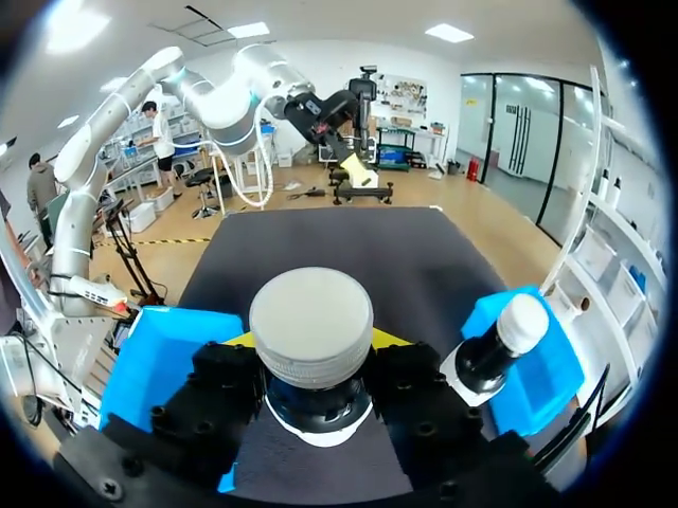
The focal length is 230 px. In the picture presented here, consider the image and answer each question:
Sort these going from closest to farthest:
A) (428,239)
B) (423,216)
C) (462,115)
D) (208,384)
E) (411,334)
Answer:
1. (208,384)
2. (411,334)
3. (428,239)
4. (423,216)
5. (462,115)

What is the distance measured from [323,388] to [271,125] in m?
3.929

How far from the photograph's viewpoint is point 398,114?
369.8 centimetres

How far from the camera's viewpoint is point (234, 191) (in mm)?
2723

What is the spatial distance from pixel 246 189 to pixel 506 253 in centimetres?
317.4

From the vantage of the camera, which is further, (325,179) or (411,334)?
(325,179)

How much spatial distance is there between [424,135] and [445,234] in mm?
4347

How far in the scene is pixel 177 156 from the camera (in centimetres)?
315.5

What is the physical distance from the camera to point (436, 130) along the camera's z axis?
3.805 meters

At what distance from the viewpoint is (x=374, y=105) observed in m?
3.583

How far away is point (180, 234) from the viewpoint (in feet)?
6.377

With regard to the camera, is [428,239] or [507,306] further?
[428,239]

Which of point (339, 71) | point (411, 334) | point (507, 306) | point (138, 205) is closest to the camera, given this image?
point (507, 306)

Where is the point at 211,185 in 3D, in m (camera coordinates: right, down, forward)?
(-1.463, -0.789, 2.498)

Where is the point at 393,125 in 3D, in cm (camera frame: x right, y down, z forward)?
(130.0, -239.6, 377.6)

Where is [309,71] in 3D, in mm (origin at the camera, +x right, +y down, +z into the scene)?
(-307, -3186, 3108)

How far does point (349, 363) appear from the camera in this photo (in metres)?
0.068

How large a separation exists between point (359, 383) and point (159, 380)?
1.038 feet

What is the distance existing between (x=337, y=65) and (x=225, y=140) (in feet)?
13.507

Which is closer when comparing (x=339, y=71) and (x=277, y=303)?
(x=277, y=303)

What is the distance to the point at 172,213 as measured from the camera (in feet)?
7.747

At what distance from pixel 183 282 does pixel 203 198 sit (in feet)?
4.515

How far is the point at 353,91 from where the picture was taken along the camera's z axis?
197.2 centimetres
